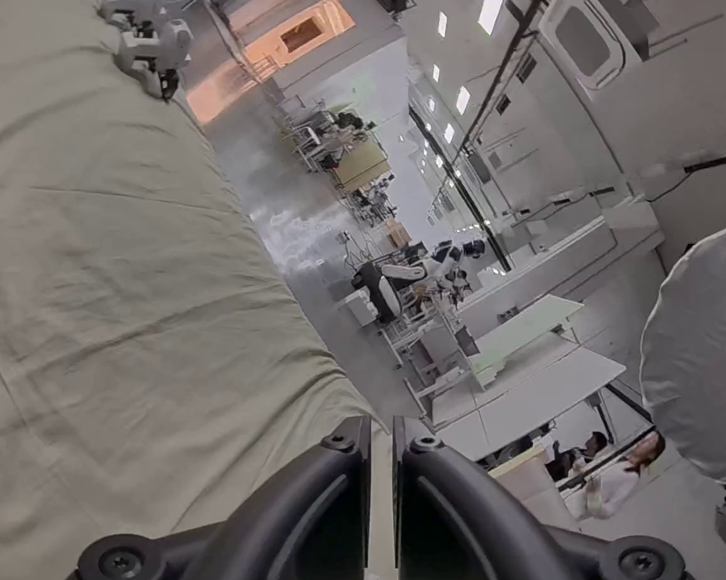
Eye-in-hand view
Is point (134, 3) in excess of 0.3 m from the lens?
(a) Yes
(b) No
(a)
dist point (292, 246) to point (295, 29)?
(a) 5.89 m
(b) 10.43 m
(a)
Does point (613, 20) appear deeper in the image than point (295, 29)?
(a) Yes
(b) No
(b)
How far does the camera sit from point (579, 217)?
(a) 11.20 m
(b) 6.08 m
(b)
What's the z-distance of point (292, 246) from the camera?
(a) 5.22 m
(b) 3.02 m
(b)
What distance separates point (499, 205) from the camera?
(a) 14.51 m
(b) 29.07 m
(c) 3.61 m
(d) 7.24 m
(d)
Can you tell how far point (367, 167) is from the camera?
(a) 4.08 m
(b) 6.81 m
(b)
